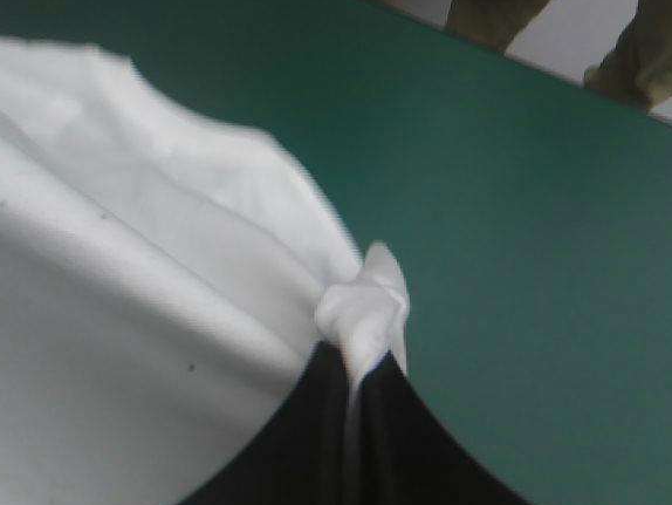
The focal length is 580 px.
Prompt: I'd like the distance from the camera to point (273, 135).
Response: Estimated at 17.3 in.

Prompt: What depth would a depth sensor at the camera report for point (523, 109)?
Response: Approximately 17.1 in.

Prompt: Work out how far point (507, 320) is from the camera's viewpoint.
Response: Roughly 15.1 in.

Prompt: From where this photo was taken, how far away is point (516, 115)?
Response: Point (516, 115) sits about 17.0 in away.

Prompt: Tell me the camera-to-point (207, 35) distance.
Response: Maybe 18.7 in.

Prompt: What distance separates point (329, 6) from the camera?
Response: It's 18.9 in away.

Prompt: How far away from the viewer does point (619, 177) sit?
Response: Roughly 16.2 in from the viewpoint.

